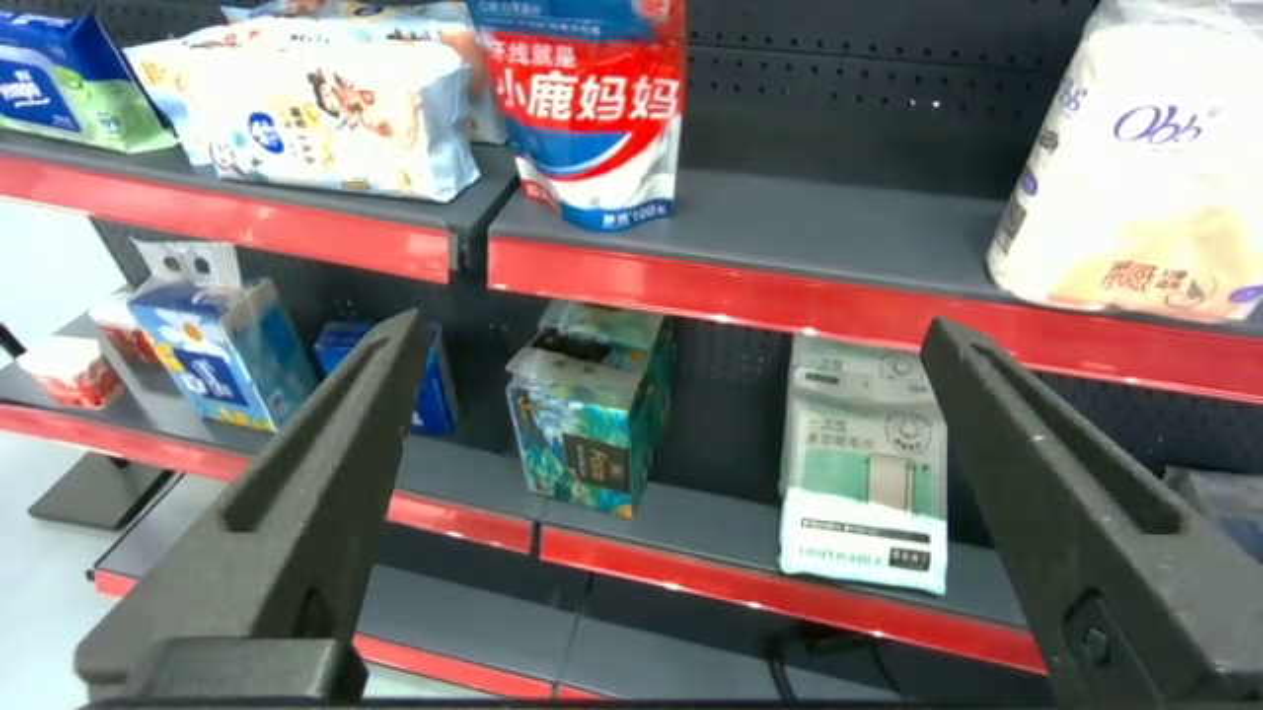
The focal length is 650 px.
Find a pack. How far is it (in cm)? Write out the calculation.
Location: (585, 56)
Endpoints: (506, 115), (681, 115)
Span in the image = 681 - 506 = 175 px
Physical span ≈ 12.6 cm
Depth = focal length * physical span / span in the image = 650 * 12.6 / 175 = 46.8 cm
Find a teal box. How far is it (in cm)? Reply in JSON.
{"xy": [222, 334], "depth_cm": 71.5}
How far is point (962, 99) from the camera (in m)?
0.61
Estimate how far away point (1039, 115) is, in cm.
59.9
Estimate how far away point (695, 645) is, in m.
0.98
